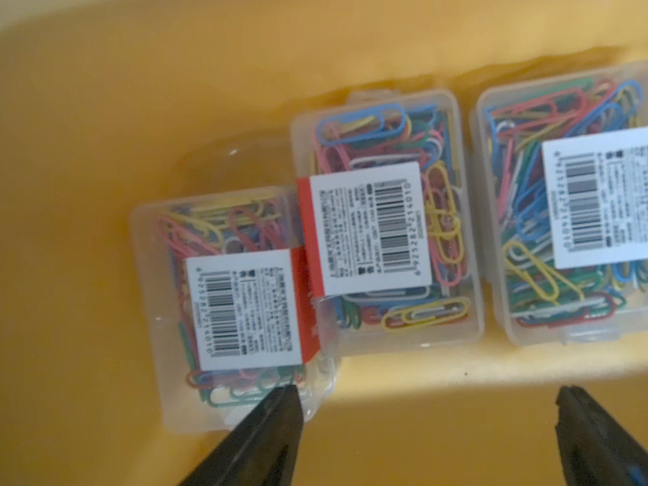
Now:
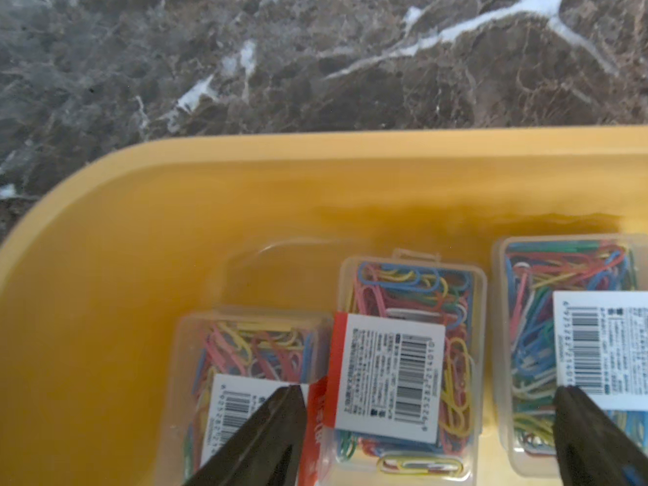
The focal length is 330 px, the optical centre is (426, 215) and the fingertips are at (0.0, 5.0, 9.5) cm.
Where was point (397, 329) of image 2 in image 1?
[366, 180]
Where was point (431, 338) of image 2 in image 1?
[406, 179]
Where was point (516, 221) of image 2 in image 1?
[499, 74]
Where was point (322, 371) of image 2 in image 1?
[299, 238]
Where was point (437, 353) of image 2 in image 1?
[415, 193]
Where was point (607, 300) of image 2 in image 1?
[604, 143]
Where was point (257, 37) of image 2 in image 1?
out of view
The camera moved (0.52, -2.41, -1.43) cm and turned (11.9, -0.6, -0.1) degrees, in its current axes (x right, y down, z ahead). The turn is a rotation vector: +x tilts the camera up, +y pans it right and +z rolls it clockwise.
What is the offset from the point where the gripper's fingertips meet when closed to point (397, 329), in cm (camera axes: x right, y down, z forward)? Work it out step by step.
In image 1: (366, 180)
Lens distortion: small, but non-square pixels can throw off triangulation
Depth by eye: about 10.4 cm
Right of the camera: about -0.9 cm
Down from the camera: about 3.4 cm
From the fingertips = (right, down, depth) - fingertips = (-0.9, 3.4, 10.4) - (0.0, 5.0, 9.5) = (-0.9, -1.6, 0.9) cm
Between the fingers? no
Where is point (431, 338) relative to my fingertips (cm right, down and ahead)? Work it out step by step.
In image 1: (406, 179)
Lens distortion: small, but non-square pixels can throw off triangulation
Depth by eye: about 10.3 cm
Right of the camera: about 0.2 cm
Down from the camera: about 3.6 cm
From the fingertips = (right, down, depth) - fingertips = (0.2, 3.6, 10.3) - (0.0, 5.0, 9.5) = (0.2, -1.4, 0.8) cm
Between the fingers? maybe
